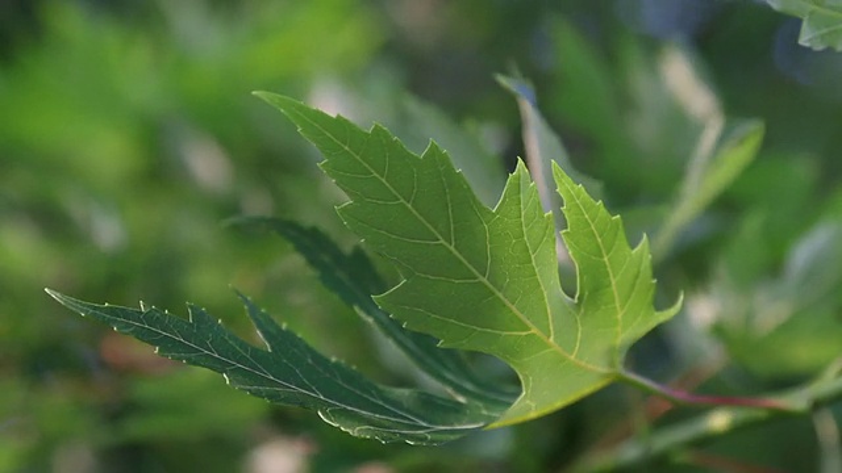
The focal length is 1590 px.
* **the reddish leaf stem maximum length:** 3.8cm.
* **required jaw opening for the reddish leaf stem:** 0.2cm.
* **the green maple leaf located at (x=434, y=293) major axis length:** 11.4cm.
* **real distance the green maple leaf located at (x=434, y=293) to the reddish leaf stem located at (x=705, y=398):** 7.8cm.
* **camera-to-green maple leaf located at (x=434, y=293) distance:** 29.1cm.
